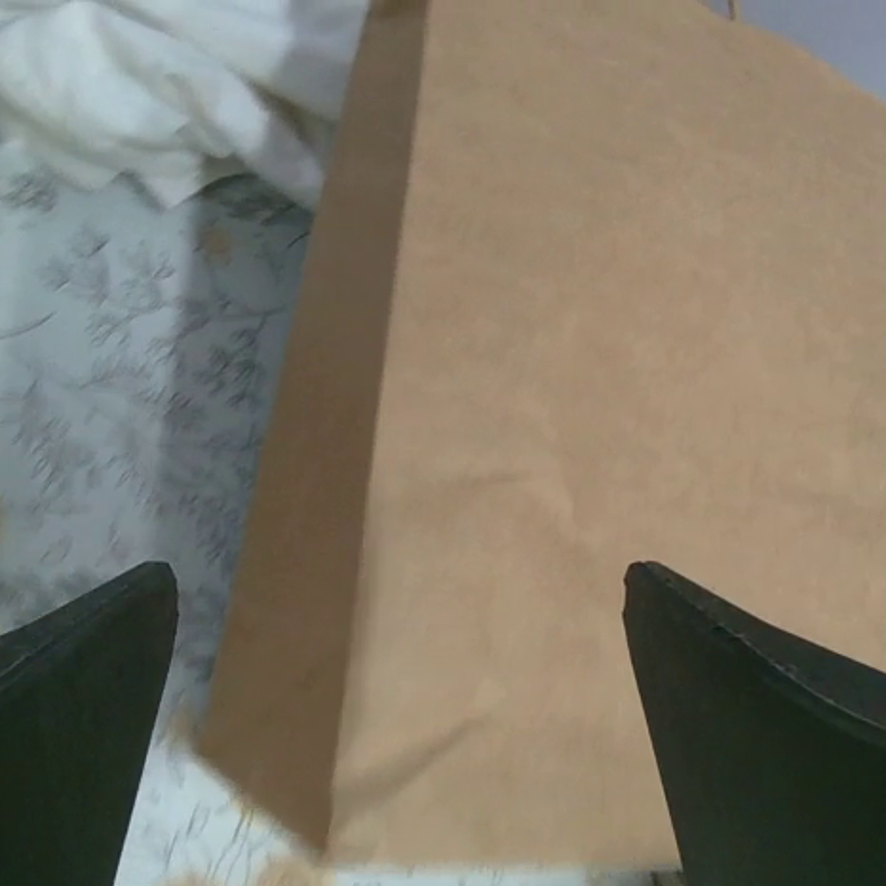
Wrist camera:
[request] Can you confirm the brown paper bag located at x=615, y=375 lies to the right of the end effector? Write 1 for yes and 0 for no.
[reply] 1
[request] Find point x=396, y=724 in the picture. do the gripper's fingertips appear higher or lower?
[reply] higher
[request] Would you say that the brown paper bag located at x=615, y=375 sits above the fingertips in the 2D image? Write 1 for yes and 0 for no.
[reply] 1
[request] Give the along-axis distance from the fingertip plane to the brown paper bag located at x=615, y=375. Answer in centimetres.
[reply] 10.7 centimetres
